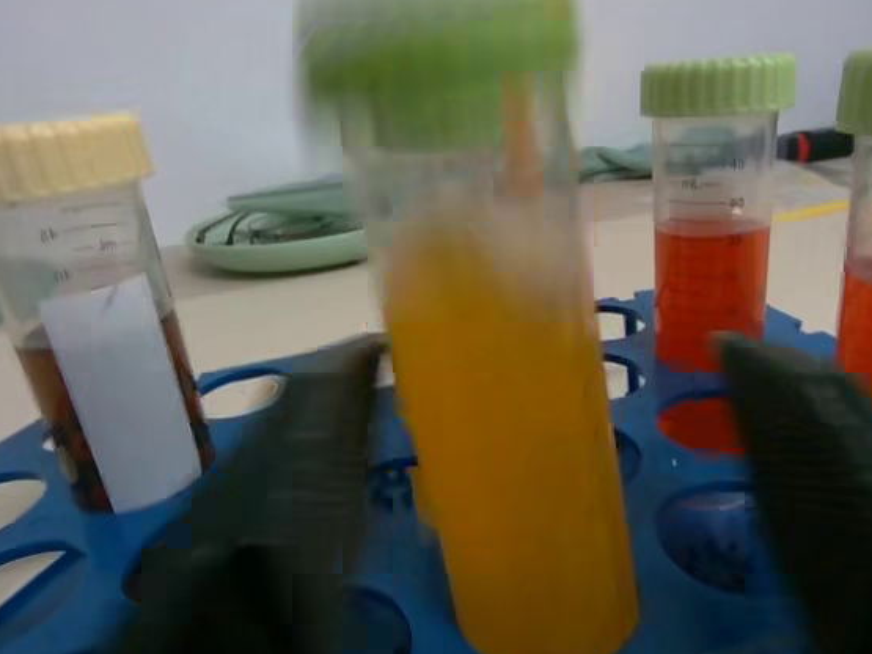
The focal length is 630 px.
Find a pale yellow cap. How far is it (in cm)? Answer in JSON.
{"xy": [44, 159], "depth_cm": 11.0}
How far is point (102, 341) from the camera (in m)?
0.12
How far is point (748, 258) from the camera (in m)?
0.16
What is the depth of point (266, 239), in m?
0.48
